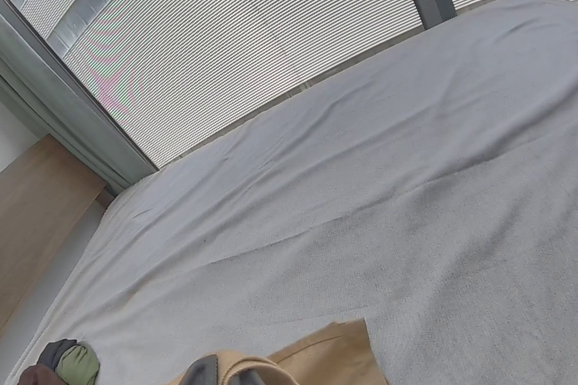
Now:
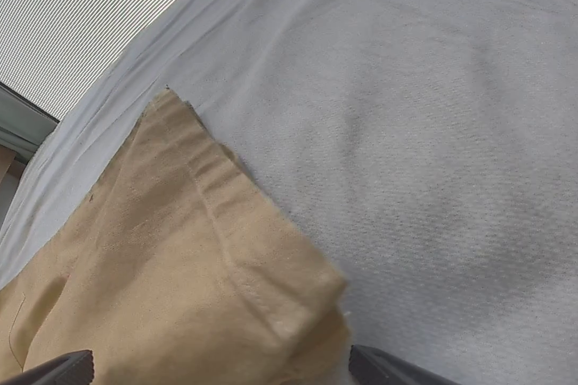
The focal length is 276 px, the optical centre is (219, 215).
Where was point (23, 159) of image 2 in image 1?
[112, 191]
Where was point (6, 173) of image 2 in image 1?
[94, 201]
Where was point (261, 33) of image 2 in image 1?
[422, 259]
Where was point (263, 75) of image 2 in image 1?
[422, 321]
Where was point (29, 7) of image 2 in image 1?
[153, 56]
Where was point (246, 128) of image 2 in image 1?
[404, 371]
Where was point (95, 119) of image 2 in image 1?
[220, 219]
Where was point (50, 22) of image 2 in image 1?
[170, 76]
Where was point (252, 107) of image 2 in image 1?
[410, 353]
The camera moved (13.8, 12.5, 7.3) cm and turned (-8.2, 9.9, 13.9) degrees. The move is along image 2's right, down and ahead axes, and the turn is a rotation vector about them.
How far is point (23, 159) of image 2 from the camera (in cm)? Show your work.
Match in image 1: (112, 191)
Lens distortion: too large to triangulate
Depth ≈ 115.7 cm
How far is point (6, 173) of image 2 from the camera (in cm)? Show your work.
Match in image 1: (94, 201)
Lens distortion: too large to triangulate
Depth ≈ 107.8 cm
